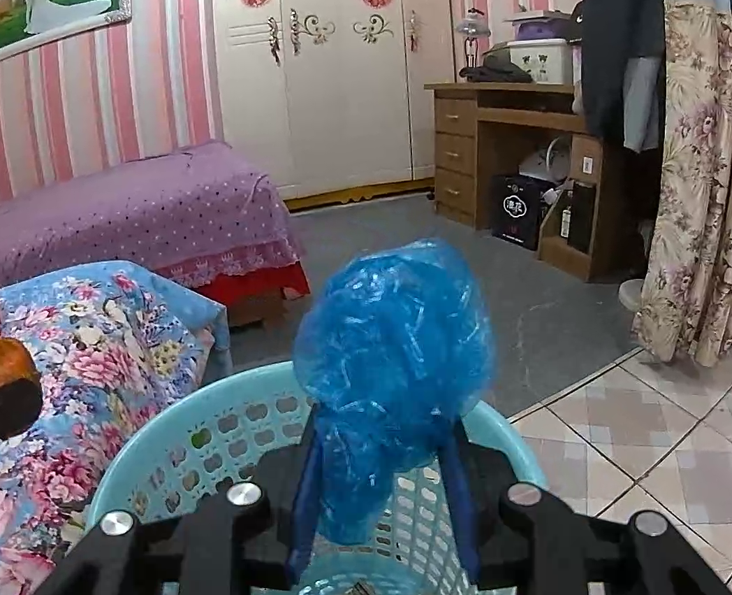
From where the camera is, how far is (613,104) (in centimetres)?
105.6

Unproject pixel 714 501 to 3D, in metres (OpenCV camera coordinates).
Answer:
(0.694, 0.410, 0.575)

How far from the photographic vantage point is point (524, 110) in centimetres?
159.1

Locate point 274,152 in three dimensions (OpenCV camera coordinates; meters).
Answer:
(-0.545, -0.856, 2.403)

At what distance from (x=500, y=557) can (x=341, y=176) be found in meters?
2.695

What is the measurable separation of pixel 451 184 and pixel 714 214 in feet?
5.053

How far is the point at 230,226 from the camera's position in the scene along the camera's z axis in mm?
1115

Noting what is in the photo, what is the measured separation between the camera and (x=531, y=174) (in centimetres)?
183.8

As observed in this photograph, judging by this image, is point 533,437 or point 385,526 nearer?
point 385,526

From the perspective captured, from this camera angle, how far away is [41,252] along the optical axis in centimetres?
91.7

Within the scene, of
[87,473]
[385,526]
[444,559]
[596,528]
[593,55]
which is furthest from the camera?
[593,55]

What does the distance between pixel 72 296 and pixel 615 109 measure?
1401mm

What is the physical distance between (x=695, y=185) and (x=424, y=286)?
994 millimetres

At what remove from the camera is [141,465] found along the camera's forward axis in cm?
23.0

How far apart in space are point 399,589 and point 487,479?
352 millimetres

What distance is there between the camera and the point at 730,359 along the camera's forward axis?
3.125ft

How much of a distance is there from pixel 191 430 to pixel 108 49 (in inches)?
121.41

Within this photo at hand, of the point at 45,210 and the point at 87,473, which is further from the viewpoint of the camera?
the point at 45,210

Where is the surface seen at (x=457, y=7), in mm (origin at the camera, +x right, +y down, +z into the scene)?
(608, -1980, 2404)

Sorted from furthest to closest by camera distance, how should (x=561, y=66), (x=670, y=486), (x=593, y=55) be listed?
(x=561, y=66) > (x=593, y=55) > (x=670, y=486)

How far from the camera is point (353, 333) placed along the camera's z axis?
0.104 metres

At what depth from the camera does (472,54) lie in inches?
89.19
